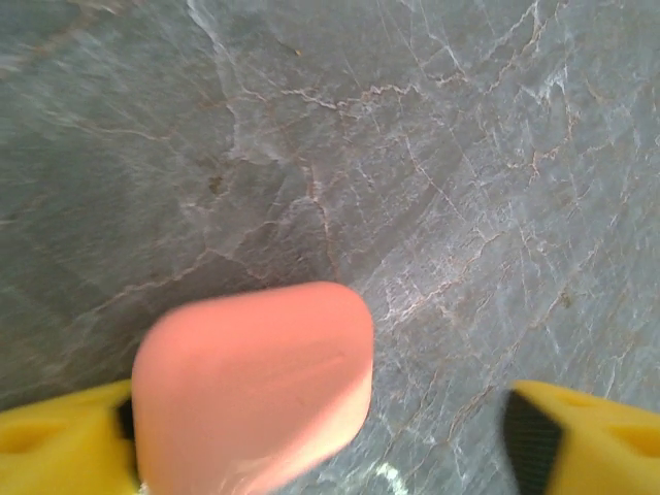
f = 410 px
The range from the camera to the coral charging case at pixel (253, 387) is 0.078 m.
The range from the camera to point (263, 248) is 0.105 m.
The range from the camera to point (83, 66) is 0.079 m.
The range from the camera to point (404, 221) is 0.132 m.
